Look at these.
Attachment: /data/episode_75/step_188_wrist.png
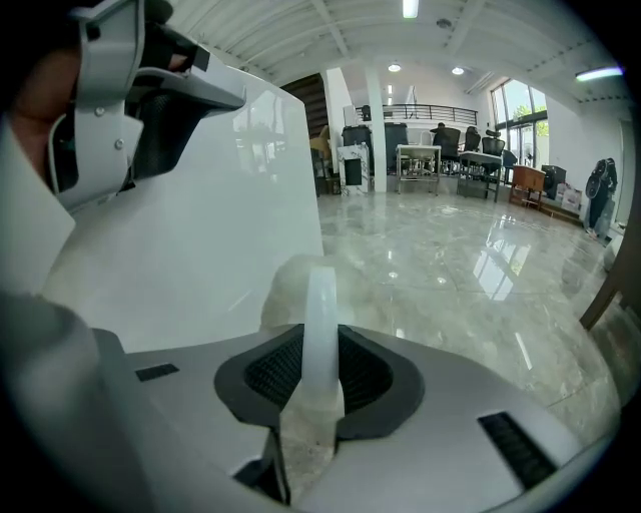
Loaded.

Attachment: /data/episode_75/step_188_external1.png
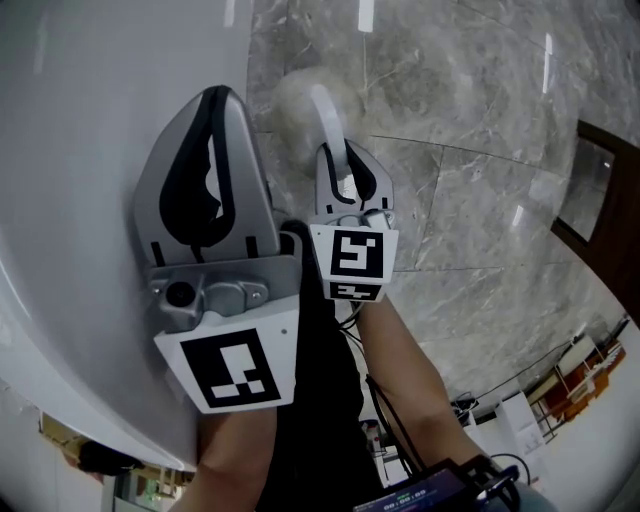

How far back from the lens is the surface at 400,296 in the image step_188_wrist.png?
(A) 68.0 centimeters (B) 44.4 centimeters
B
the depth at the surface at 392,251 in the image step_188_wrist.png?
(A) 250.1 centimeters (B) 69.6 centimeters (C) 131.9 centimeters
B
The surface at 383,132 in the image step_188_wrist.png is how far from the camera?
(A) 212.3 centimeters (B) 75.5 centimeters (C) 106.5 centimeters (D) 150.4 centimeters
A
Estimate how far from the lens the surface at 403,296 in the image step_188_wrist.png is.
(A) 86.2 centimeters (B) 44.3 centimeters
B
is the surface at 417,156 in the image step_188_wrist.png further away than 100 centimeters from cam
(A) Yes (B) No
A
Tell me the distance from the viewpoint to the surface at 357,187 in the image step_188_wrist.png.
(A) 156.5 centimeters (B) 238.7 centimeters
B
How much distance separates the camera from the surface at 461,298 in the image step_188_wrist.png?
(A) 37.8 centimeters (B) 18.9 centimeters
A
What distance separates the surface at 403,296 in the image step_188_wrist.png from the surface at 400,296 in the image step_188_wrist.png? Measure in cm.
1.0 centimeters
